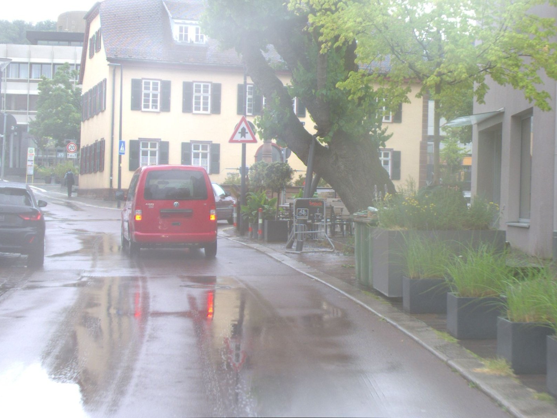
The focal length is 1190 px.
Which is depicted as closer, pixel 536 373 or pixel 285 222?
pixel 536 373

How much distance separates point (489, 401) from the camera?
841cm

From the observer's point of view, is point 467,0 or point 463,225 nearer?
point 467,0

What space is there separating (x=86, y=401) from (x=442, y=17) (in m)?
7.93

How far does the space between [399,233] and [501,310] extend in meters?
3.69

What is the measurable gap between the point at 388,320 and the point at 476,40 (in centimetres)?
478

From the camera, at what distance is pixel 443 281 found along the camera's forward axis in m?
13.6

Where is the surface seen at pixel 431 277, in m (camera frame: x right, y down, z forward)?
(1.77, 0.78, 13.79)

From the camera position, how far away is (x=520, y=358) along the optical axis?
9165 millimetres

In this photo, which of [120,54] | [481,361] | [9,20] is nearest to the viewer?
[481,361]

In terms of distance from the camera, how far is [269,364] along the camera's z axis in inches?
1250

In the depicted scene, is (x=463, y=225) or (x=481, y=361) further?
(x=463, y=225)

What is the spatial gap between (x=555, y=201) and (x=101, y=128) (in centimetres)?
4640

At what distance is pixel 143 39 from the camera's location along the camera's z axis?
6133 centimetres

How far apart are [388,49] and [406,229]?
2.48m

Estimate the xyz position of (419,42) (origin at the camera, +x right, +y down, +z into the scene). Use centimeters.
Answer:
(200, -234, 1689)

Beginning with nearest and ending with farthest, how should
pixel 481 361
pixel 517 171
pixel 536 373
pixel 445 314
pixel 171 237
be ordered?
pixel 536 373
pixel 481 361
pixel 445 314
pixel 171 237
pixel 517 171

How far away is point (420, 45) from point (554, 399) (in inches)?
369

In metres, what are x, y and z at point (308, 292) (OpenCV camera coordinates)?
(0.42, 1.16, 16.72)

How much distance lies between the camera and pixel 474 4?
14.0m

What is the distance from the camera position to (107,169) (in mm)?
62961

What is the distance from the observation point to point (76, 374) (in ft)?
31.3

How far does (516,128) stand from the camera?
88.5 feet
